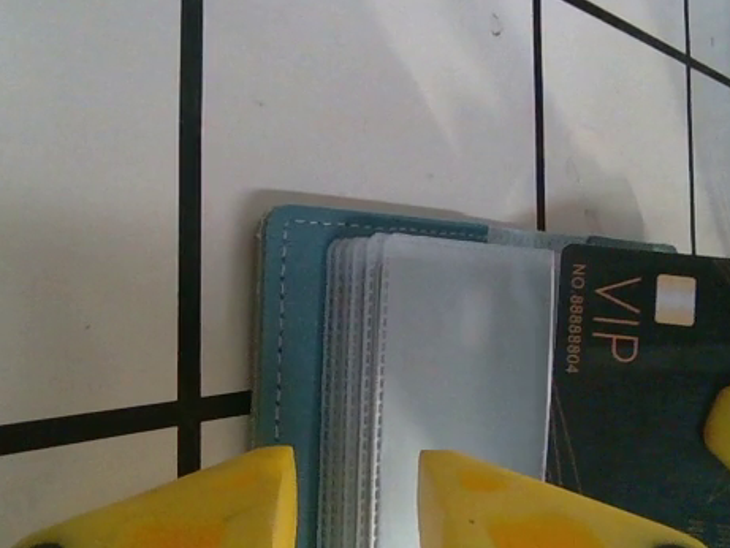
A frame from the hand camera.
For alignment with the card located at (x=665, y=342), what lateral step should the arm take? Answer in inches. 2.8 inches to the right
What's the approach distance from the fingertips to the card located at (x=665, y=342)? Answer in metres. 0.047 metres
